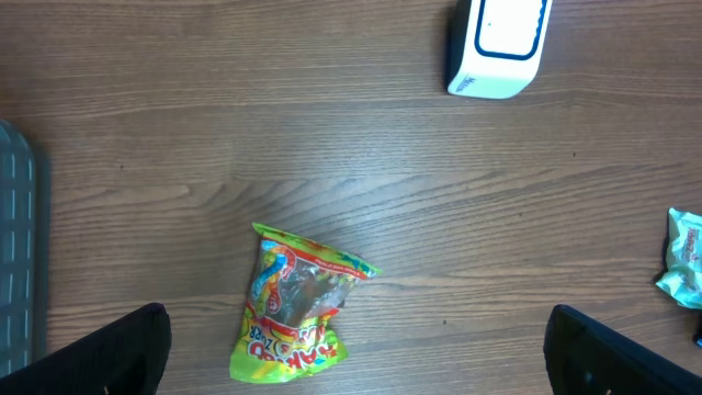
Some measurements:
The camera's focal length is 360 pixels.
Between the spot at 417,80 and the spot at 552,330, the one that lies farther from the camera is the spot at 417,80.
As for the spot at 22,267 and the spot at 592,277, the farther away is the spot at 592,277.
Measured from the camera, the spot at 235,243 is 0.400 meters away.
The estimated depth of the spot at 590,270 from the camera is 0.452 meters.
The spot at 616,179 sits 0.464 meters from the camera.
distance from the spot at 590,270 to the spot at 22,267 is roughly 0.627 meters
